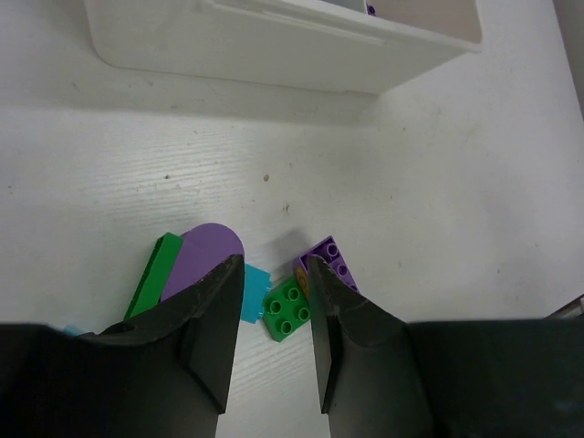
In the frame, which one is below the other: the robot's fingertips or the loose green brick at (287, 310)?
the loose green brick at (287, 310)
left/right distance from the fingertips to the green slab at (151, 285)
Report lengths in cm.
left by 6.8 centimeters
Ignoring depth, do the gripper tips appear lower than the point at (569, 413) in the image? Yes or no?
no
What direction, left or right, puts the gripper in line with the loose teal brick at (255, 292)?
left
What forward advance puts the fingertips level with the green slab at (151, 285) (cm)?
about 1.0 centimeters
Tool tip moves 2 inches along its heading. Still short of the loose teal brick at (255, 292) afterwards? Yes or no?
no
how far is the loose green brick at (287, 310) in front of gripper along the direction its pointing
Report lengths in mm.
about 27 millimeters
